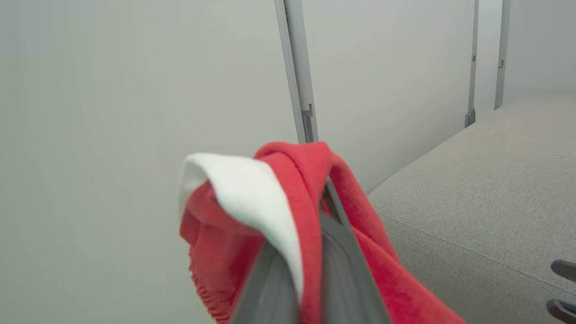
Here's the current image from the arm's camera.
nearer the camera? pixel (434, 50) or pixel (263, 183)

pixel (263, 183)

how far is it pixel (434, 50) to pixel (138, 244)
[m] Roughly is fine. Digits only.

1.17

Any idea how far pixel (257, 15) is from pixel (263, 183) (m)? Roughly is fine. Digits only.

0.62

Tell me the distance from the viewpoint to pixel (358, 70). [m] Roughly is fine. Digits only.

0.84

how far is it pixel (358, 70) to pixel (435, 206)
[m] Roughly is fine. Digits only.

0.50

Can you tell me whether pixel (3, 41) or pixel (257, 15) is closer to the camera?

pixel (3, 41)

What depth does the camera see pixel (138, 244) at (m)? Roughly is fine. Digits only.

0.55

Looking at this photo, what's the depth of pixel (435, 206) (m)? Roughly is fine. Digits only.

0.49

